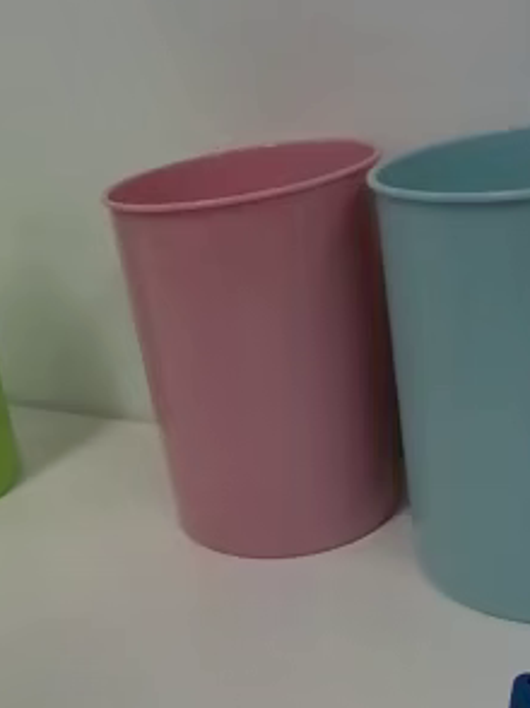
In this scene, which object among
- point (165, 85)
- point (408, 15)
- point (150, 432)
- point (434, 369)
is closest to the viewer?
point (434, 369)

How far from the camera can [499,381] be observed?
45.9 cm

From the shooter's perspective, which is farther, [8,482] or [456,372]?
[8,482]

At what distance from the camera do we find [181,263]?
519mm

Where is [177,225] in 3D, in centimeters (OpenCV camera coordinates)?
(-4.7, -6.7, 50.8)

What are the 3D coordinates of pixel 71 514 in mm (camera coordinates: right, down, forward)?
(-140, 116, 667)

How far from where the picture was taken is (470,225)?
433 millimetres

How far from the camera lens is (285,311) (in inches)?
20.66

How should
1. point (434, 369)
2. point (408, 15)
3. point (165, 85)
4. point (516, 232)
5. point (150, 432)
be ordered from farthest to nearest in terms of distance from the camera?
point (150, 432), point (165, 85), point (408, 15), point (434, 369), point (516, 232)

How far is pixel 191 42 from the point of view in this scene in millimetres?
657

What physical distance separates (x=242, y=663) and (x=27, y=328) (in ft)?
1.47

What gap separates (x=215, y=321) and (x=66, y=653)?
0.670 ft

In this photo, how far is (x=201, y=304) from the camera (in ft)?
1.73

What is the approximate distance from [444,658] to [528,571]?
0.06 m

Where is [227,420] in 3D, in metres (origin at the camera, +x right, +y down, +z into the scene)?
(-0.022, 0.039, 0.551)

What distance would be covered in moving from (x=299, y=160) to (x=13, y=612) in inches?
13.42

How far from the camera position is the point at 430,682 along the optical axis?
0.46m

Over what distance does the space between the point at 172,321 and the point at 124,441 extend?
0.862 feet

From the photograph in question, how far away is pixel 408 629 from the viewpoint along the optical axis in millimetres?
501

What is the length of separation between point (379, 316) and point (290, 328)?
0.216 ft

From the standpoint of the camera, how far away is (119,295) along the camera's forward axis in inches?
30.50

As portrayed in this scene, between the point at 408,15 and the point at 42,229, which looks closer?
the point at 408,15
